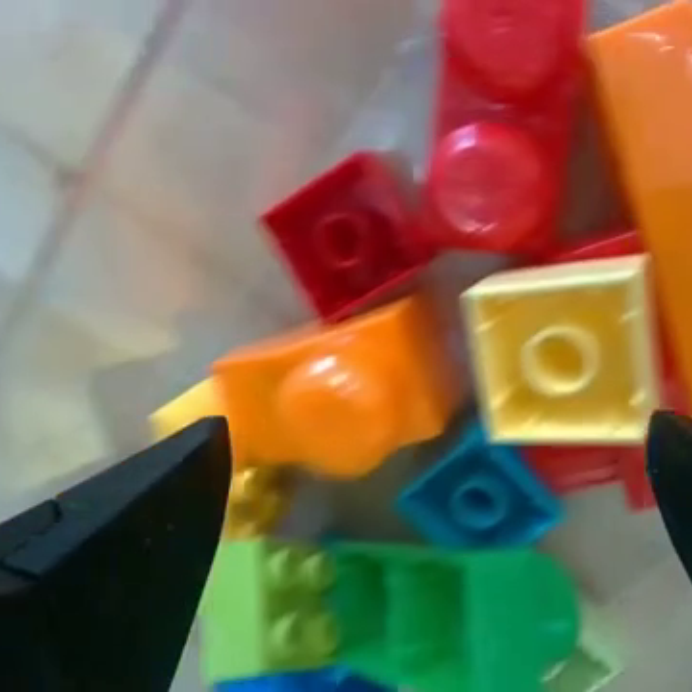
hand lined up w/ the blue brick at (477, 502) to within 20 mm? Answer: no
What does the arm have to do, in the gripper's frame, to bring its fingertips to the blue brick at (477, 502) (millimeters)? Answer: right 11, then down 42, then forward 45
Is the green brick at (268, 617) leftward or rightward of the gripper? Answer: left
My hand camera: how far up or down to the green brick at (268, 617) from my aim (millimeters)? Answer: down 60
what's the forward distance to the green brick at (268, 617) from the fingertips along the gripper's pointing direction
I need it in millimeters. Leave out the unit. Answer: 23
